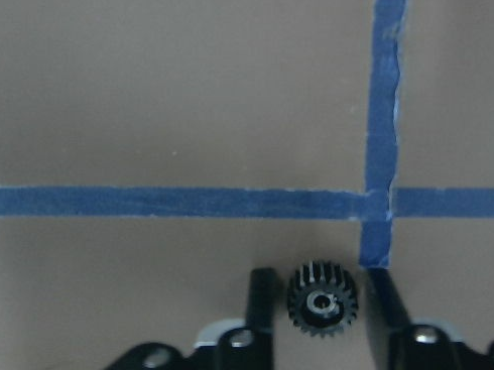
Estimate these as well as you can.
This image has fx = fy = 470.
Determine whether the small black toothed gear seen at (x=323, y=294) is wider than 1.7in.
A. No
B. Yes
A.

